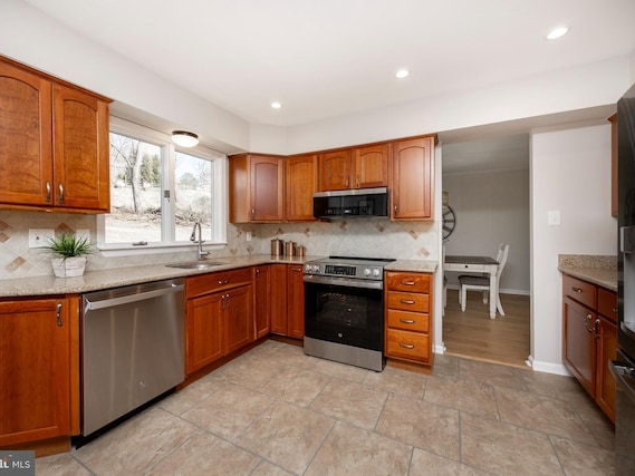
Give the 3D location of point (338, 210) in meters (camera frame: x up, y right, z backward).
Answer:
(0.29, 0.22, -2.82)

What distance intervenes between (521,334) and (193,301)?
357 centimetres

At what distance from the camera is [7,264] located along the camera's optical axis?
1657mm

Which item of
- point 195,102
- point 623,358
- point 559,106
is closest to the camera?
point 623,358

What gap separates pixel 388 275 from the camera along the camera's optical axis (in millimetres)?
2402

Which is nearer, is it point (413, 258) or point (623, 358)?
point (623, 358)

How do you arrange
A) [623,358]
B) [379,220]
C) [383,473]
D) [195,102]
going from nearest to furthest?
1. [623,358]
2. [383,473]
3. [195,102]
4. [379,220]

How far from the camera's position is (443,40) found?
5.90 feet

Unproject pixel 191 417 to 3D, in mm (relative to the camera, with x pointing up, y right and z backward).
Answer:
(-1185, -834, -1758)

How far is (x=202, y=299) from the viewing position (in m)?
2.18

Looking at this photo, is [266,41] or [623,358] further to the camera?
[266,41]

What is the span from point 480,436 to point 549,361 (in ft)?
4.36

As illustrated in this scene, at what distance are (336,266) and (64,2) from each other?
2.50 m

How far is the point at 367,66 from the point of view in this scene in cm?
209

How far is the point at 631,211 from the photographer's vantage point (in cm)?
100

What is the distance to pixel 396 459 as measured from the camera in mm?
1433

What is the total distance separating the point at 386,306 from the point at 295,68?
2126mm

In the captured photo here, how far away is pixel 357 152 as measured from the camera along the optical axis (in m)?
2.83

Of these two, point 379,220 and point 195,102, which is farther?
point 379,220

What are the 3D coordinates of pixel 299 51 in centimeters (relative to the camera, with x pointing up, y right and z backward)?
(134, -13, -192)

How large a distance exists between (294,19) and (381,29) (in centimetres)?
55

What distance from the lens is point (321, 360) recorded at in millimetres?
2586

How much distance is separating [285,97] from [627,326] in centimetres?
274
